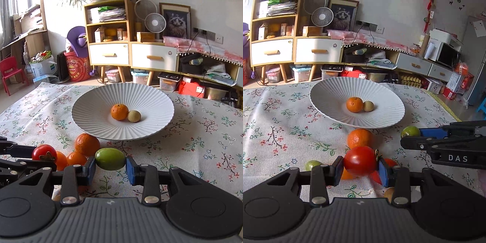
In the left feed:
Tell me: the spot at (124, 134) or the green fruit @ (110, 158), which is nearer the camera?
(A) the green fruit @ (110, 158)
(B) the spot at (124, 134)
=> A
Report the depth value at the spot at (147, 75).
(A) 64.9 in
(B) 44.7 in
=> B
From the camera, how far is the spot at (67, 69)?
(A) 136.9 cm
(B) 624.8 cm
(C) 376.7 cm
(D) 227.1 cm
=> A
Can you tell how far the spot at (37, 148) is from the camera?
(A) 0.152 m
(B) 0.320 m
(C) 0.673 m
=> A
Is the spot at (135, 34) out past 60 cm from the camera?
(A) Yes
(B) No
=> A
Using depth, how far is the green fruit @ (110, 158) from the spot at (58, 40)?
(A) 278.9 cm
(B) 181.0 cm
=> B
